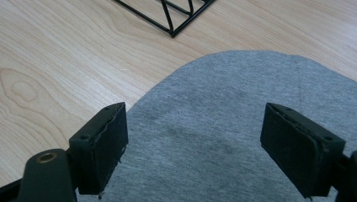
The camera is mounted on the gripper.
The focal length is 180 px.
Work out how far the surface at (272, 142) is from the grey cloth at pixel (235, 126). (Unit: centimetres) Approximately 4.9cm
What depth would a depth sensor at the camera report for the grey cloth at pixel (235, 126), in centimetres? Approximately 13.6cm
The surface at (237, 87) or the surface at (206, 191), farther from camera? The surface at (237, 87)
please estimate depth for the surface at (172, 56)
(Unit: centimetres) Approximately 16.7cm
